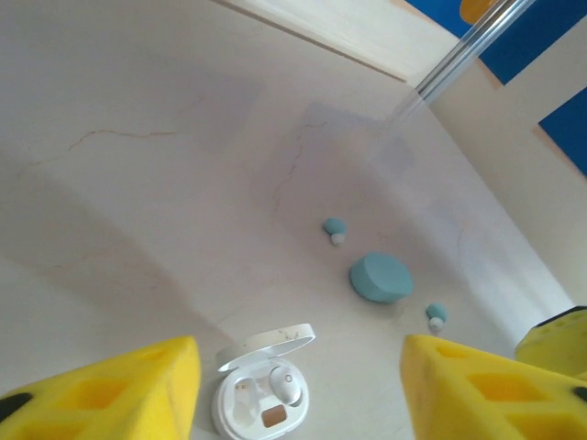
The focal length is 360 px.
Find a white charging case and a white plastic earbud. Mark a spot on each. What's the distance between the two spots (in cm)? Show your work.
White charging case: pixel (248, 412), depth: about 19.3 cm
White plastic earbud: pixel (286, 387), depth: about 20.7 cm
Gap in the image plane: about 2.2 cm
Depth gap = 20.7 - 19.3 = 1.4 cm
Straight-line distance = sqrt(gap in the image plane^2 + depth gap^2) = sqrt(2.2^2 + 1.4^2) = 2.6 cm
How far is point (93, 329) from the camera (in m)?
0.190
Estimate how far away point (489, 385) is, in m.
0.071
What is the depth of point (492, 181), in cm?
76.8
